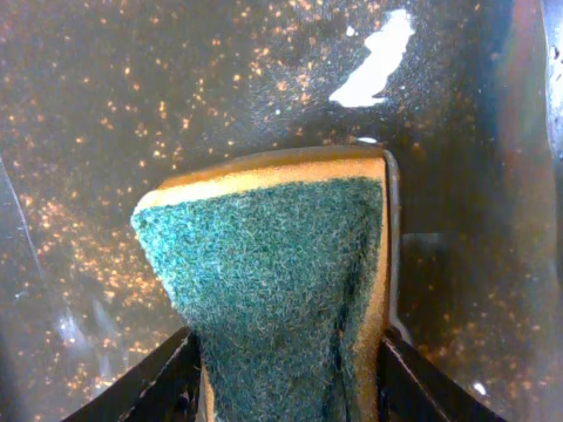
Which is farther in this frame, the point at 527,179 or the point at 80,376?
the point at 80,376

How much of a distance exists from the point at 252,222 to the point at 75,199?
0.190 ft

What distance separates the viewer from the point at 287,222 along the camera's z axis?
7.9cm

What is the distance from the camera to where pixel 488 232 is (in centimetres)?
9.1

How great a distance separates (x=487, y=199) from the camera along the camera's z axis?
89mm

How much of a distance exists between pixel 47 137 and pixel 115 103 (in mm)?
23

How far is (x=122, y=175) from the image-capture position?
0.10m

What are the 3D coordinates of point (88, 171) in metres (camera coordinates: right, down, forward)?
(-0.053, -0.011, 0.104)

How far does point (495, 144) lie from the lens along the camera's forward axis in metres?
0.09

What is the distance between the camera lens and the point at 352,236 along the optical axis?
0.262ft

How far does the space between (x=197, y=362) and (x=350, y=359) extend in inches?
1.46

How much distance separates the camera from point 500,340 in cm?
9.4

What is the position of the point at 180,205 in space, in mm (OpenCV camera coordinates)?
(-22, -1, 81)

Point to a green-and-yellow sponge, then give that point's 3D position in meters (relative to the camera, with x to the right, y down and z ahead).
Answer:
[263,258], at (-0.004, 0.010, 0.081)

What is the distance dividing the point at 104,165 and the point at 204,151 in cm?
2.9

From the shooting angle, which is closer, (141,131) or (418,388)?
(418,388)

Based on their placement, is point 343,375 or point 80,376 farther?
point 80,376

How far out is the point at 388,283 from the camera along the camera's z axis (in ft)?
0.27
